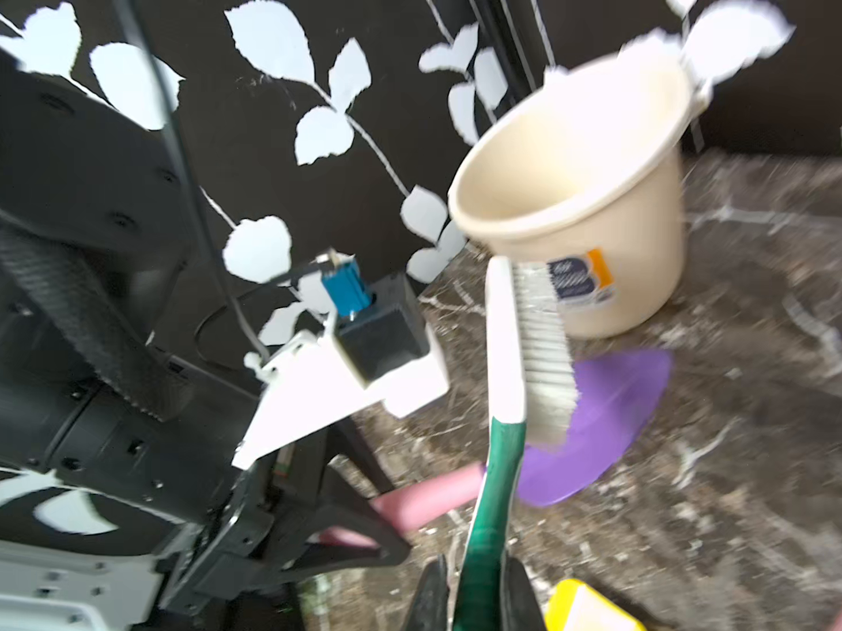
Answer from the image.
Q1. What's the left-right separation from the fingertips to the bucket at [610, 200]? Use mm.
A1. That's 97 mm to the right.

Q2. Give the vertical distance between the gripper's pointing direction and the brush in the hand-mounted camera view. Use mm.
A2. Offset is 22 mm up.

Q3. What forward advance puts the fingertips level with the bucket? Use mm.
A3. Approximately 225 mm.

